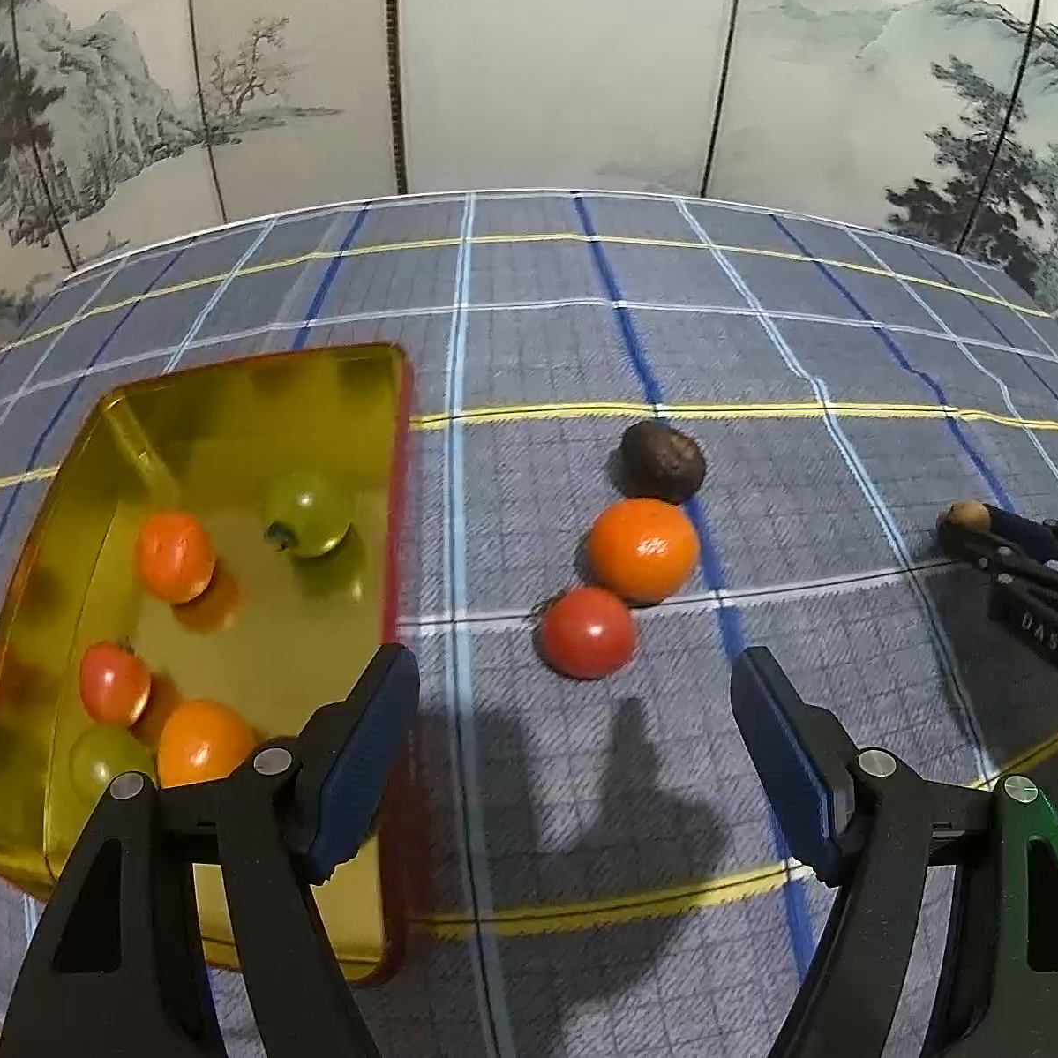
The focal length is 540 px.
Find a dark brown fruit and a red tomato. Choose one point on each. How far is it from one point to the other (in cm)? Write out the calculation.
Dark brown fruit: at (664, 461), depth ≈ 21.6 cm
Red tomato: at (589, 633), depth ≈ 17.0 cm
Difference across the image ≈ 6.7 cm
Depth difference = 21.6 − 17.0 = 4.6 cm
Distance = √(difference across the image² + depth difference²) = √(6.7² + 4.6²) = 8.1 cm
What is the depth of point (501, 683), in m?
0.183
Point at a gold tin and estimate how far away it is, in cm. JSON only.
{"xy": [372, 476], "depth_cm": 23.6}
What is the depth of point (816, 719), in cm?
8.2
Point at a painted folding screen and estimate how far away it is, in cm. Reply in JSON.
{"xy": [571, 71], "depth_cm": 60.5}
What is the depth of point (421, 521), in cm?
22.4
